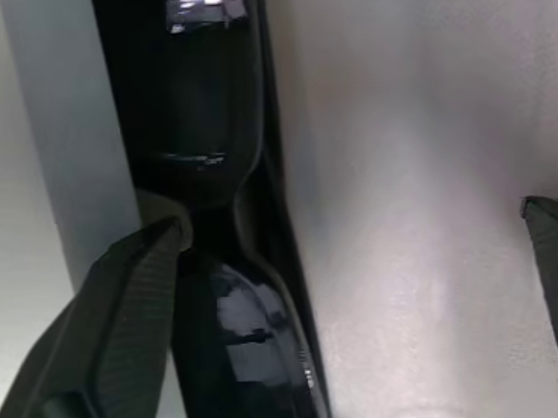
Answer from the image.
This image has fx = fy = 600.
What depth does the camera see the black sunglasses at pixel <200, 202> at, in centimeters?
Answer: 12.7cm
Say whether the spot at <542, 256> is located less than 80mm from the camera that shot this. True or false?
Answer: False
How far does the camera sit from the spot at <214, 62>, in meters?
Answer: 0.124m
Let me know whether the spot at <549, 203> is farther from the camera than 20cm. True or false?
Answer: False
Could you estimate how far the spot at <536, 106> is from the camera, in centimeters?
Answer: 12.0cm
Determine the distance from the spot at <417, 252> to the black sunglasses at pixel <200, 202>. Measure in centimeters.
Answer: 5.8cm
